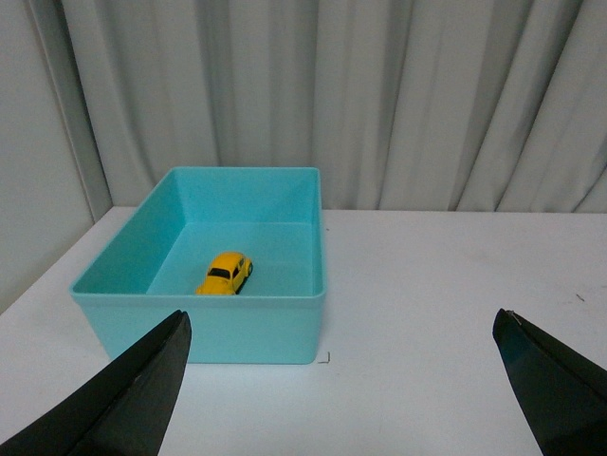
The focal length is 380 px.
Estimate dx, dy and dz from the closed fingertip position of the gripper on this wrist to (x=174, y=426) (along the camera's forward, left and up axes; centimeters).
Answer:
(23.9, 12.6, -15.3)

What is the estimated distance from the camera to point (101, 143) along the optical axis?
60.9cm

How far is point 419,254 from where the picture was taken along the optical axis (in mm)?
595

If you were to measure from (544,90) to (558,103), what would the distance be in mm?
31

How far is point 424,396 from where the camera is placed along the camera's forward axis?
1.221 feet

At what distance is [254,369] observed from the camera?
39.7 cm

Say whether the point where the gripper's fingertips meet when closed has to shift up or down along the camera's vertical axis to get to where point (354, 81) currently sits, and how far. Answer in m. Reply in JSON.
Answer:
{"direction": "up", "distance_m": 0.245}

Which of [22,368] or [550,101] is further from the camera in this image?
[550,101]

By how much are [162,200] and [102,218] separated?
0.637 feet

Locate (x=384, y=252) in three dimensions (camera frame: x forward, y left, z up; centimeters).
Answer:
(59.7, -12.8, -2.9)

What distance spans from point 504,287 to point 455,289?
71mm

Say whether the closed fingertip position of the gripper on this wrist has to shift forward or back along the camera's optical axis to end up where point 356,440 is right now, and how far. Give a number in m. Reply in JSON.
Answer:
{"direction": "forward", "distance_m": 0.233}

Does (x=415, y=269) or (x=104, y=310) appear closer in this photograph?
(x=104, y=310)

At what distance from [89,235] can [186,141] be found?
230 mm

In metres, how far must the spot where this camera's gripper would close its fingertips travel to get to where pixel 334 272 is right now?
0.45

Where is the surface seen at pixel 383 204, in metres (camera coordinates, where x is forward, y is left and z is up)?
(0.671, -0.142, 0.051)

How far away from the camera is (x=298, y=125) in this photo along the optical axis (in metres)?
0.60

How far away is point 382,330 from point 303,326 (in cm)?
13.0

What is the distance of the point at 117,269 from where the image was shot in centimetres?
42.5

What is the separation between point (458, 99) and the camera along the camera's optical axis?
22.37 inches

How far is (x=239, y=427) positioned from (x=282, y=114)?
1.441 ft

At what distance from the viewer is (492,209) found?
68.1 centimetres

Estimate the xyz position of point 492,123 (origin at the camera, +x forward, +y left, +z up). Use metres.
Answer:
(0.583, -0.294, 0.171)

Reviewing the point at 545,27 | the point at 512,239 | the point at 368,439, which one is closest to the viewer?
the point at 368,439

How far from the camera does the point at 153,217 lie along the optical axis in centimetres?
52.7

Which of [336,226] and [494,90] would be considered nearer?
[494,90]

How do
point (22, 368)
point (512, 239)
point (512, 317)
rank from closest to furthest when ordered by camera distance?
point (512, 317), point (22, 368), point (512, 239)
